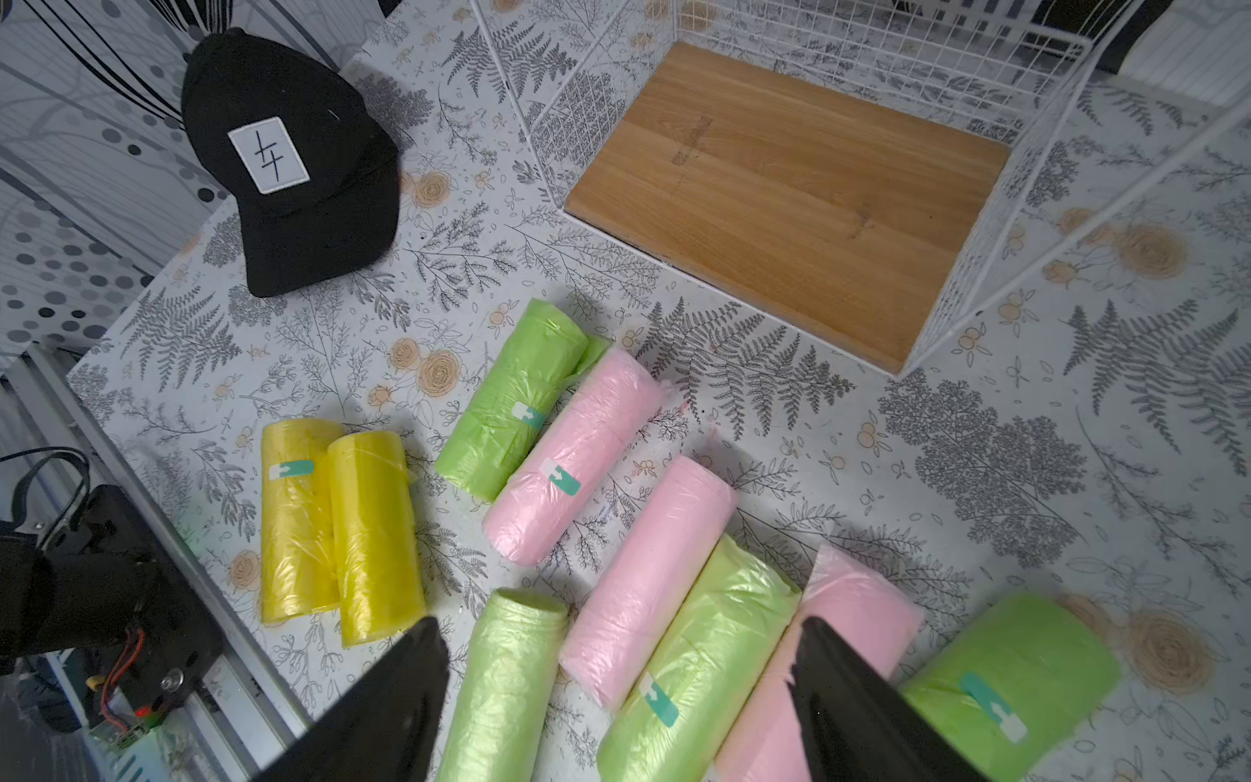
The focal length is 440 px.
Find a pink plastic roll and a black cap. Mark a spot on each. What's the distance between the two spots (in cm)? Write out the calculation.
Pink plastic roll: pixel (549, 490), depth: about 28.0 cm
Black cap: pixel (271, 109), depth: about 37.8 cm
Gap in the image plane: about 38.4 cm
Depth gap = 37.8 - 28.0 = 9.8 cm
Distance = sqrt(gap in the image plane^2 + depth gap^2) = sqrt(38.4^2 + 9.8^2) = 39.6 cm
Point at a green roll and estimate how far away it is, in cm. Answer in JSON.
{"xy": [675, 718], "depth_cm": 23.4}
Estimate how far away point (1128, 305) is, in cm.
29.1
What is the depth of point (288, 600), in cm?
29.0
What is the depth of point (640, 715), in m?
0.242
